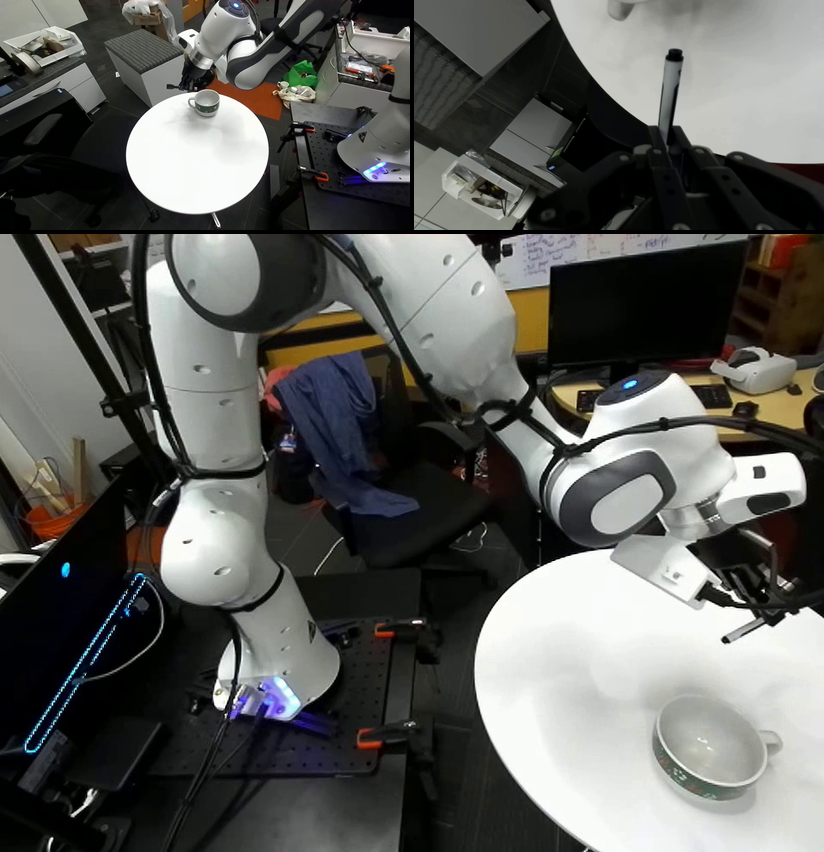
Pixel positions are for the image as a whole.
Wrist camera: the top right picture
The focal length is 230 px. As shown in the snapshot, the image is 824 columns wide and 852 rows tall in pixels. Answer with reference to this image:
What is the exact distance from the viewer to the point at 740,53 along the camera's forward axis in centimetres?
30.6

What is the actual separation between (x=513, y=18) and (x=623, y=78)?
0.84m

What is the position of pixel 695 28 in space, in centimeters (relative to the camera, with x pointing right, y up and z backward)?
(9.6, 11.2, -30.2)

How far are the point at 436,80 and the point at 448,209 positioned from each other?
98.23 inches

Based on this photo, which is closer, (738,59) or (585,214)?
(585,214)

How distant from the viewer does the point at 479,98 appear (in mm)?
1954

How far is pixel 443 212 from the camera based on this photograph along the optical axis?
2654mm

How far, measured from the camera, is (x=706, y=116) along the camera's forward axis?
40.0 centimetres

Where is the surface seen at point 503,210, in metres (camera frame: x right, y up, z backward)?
(-0.780, -0.631, -1.567)

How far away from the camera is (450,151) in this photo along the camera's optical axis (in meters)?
3.19

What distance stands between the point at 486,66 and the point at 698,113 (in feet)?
2.66

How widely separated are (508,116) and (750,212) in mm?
2183

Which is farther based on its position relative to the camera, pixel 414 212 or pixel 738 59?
pixel 414 212

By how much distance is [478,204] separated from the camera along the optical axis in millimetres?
1656

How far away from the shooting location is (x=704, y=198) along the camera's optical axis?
0.09m

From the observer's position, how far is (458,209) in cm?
273.4

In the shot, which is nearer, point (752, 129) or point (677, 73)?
point (677, 73)
